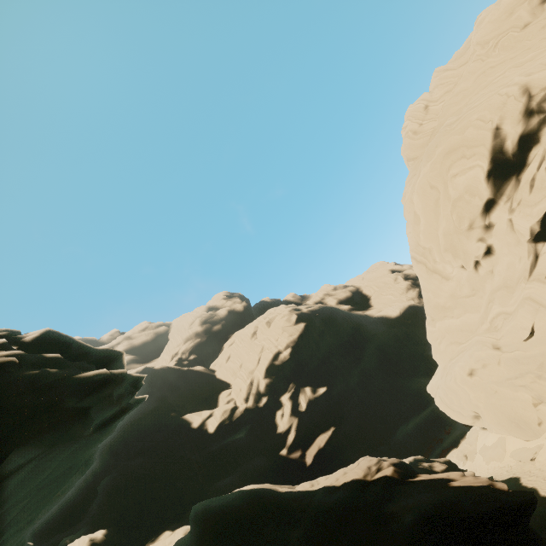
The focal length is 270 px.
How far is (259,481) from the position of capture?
37094 millimetres

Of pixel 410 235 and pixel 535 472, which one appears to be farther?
pixel 410 235

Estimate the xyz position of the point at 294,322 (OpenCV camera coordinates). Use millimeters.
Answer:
(4634, 10632, 58156)

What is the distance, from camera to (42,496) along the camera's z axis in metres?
10.8

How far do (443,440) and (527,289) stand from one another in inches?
1414

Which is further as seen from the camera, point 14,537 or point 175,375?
point 175,375

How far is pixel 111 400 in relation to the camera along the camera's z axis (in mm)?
8656

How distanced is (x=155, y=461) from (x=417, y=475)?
41.6 m

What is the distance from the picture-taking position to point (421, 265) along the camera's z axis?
30.0 metres

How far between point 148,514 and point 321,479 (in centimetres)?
3151

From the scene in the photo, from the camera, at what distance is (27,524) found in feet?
42.2

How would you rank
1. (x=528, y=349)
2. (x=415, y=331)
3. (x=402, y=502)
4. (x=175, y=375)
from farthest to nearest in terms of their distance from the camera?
(x=415, y=331) > (x=175, y=375) > (x=528, y=349) > (x=402, y=502)

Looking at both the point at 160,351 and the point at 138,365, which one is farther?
the point at 160,351

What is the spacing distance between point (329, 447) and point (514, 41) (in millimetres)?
55856

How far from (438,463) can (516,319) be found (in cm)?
1246

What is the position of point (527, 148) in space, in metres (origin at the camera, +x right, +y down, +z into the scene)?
(19.85, -9.74, 21.28)

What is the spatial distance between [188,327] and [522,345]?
230 ft

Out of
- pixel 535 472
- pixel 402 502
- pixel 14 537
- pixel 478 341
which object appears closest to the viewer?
pixel 402 502

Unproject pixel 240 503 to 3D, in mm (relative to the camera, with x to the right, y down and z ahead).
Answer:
(-1616, 11352, 13430)

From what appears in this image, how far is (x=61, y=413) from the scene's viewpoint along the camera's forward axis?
667 cm

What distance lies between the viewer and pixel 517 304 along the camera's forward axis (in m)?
21.2

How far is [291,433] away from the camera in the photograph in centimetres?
4394

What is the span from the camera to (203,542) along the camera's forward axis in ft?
40.5
